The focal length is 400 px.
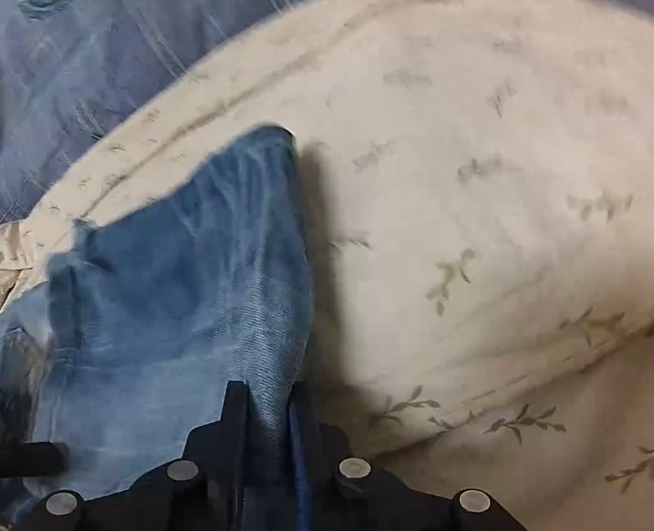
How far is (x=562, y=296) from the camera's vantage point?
0.108 m

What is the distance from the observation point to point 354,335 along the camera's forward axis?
0.139m

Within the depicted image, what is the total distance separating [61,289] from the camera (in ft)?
0.687

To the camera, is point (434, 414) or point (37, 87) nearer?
point (434, 414)

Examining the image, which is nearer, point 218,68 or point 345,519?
point 345,519

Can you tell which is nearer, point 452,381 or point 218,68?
point 452,381

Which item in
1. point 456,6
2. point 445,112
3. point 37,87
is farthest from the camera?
point 37,87

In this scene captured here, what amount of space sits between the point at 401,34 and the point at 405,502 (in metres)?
0.258

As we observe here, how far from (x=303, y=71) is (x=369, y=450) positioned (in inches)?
10.36

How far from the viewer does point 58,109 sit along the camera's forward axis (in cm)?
44.8

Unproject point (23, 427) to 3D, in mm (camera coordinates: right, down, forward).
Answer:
(-208, 112, 202)

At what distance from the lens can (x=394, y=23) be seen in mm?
243

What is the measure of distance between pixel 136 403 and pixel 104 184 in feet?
1.116

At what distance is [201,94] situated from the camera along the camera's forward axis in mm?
371

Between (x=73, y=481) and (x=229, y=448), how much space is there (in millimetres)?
136

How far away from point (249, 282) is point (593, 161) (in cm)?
13.8

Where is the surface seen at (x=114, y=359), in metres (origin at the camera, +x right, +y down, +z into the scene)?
(-0.104, 0.046, 0.174)

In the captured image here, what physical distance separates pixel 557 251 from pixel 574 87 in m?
0.088

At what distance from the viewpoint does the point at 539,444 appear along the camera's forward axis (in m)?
0.093

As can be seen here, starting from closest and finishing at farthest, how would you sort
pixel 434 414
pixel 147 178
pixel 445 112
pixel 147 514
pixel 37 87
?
pixel 147 514 < pixel 434 414 < pixel 445 112 < pixel 147 178 < pixel 37 87

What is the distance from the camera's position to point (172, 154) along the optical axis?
12.92 inches

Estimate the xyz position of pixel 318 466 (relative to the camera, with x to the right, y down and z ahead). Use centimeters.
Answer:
(-0.1, 4.4, 8.1)

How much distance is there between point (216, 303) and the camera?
0.513 feet
